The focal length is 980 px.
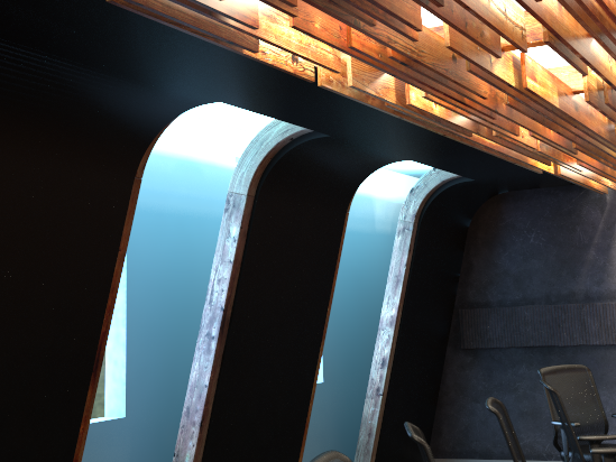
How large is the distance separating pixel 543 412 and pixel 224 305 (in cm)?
520

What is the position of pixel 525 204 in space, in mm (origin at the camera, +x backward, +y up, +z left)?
(-11469, 308, -2538)

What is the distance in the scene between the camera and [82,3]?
13.2 feet

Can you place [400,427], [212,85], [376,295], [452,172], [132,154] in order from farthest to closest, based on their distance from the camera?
[376,295] → [400,427] → [452,172] → [132,154] → [212,85]

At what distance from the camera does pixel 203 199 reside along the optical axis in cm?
905

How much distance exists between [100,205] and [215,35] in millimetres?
2190

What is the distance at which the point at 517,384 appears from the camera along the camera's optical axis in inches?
450

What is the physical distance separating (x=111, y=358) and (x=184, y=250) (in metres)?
1.18

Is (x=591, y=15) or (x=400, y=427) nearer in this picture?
(x=591, y=15)

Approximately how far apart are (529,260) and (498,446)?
2105 mm

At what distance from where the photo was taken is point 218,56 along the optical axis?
194 inches

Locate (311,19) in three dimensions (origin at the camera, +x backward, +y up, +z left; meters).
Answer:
(-4.13, 0.90, -0.01)

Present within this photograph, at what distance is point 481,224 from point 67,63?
297 inches

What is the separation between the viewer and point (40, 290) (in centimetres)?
573

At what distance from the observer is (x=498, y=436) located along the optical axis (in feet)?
37.8

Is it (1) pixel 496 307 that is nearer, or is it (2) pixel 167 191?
(2) pixel 167 191

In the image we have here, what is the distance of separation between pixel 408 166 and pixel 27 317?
762cm

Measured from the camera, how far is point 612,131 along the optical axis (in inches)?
291

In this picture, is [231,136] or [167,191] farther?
[231,136]

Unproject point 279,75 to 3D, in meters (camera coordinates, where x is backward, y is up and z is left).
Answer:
(-5.36, 0.85, 0.16)

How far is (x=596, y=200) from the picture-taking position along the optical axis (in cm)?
1108

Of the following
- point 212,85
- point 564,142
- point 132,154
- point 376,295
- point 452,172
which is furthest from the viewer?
point 376,295

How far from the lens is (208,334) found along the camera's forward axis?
753 cm
